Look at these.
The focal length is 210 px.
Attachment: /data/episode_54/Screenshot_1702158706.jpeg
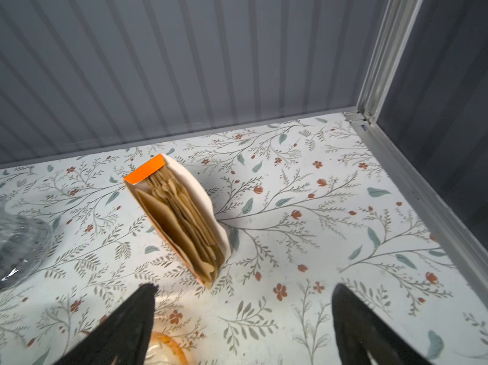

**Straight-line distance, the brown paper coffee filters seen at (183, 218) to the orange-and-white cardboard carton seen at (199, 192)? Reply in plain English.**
Looks like 3.5 cm.

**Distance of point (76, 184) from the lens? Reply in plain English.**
Somewhere near 41.1 cm.

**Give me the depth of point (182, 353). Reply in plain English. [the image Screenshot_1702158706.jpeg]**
It's about 22.5 cm away.

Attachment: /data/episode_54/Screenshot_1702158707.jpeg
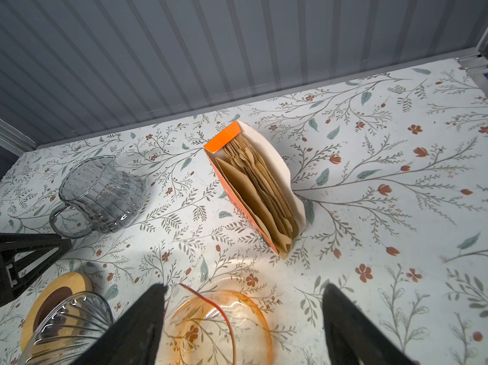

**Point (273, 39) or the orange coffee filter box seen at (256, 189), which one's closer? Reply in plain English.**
The orange coffee filter box seen at (256, 189) is nearer the lens.

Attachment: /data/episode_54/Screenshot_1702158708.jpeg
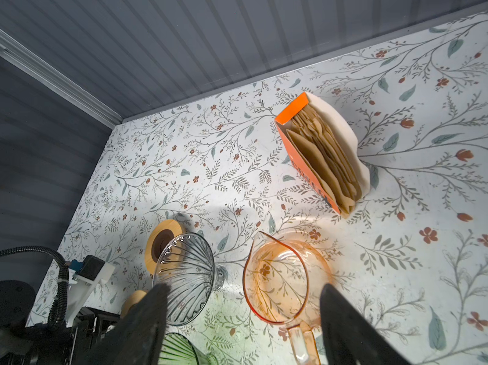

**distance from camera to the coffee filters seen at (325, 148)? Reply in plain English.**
About 25.7 cm from the camera.

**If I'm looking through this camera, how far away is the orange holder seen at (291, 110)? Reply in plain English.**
Roughly 26.6 cm from the viewpoint.

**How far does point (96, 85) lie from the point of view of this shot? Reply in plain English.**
68.3 cm.

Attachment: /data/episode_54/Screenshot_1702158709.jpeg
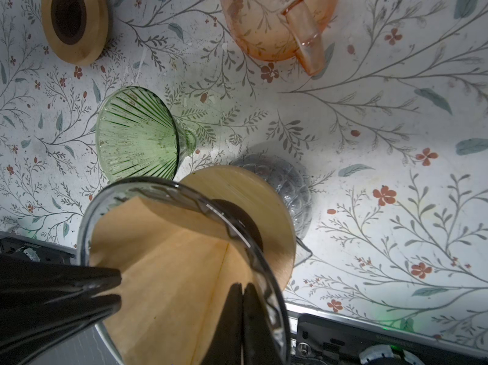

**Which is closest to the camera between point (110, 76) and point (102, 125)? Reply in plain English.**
Point (102, 125), I think.

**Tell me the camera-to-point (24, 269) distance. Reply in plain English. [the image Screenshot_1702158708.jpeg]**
60.6 cm, roughly.

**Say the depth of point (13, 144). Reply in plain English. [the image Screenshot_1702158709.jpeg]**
It's 36.8 cm away.

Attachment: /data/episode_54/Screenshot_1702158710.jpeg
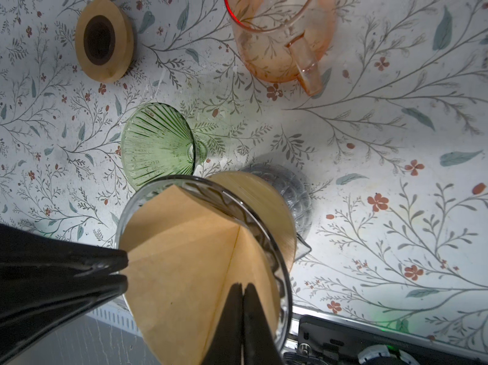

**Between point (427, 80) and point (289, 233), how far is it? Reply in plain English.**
Straight line: 19.6 cm.

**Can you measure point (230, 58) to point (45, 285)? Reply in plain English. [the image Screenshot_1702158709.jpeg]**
Estimated: 22.6 cm.

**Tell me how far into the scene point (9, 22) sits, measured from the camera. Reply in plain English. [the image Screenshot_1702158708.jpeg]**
I'd estimate 52.7 cm.

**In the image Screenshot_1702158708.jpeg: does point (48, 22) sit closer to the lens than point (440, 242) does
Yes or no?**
no

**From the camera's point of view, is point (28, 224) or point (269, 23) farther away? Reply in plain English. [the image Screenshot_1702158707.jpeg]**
I think point (28, 224).

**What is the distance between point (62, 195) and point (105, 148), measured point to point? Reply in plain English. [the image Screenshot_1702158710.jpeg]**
Looks like 14.9 cm.

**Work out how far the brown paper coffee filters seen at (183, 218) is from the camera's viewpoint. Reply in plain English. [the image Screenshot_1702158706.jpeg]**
24.1 cm, roughly.

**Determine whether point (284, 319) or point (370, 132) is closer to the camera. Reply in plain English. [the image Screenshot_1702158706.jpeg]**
Point (284, 319) is closer to the camera.

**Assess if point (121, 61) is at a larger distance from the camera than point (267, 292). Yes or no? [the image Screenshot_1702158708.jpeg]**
yes

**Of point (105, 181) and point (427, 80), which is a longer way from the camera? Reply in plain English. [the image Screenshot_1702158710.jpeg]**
Farther: point (105, 181)

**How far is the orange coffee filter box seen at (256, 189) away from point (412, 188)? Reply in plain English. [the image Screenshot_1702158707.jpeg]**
Estimated: 19.8 cm.

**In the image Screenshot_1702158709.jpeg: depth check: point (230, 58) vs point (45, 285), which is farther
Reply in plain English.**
That would be point (230, 58).

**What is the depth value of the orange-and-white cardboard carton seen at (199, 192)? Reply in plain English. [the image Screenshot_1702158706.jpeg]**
25.0 cm.

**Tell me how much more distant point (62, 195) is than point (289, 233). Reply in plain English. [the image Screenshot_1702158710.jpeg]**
Looks like 24.4 cm.

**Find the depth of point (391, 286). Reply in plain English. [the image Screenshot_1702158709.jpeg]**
Point (391, 286) sits about 21.6 cm away.

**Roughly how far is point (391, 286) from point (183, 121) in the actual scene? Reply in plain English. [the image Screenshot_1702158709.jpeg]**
About 29.1 cm, straight-line.

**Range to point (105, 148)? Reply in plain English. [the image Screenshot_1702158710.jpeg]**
Looks like 34.1 cm.

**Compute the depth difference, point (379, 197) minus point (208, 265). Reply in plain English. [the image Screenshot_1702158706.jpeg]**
7.1 cm.

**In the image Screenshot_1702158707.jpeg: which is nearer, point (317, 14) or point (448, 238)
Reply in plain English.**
That's point (448, 238).

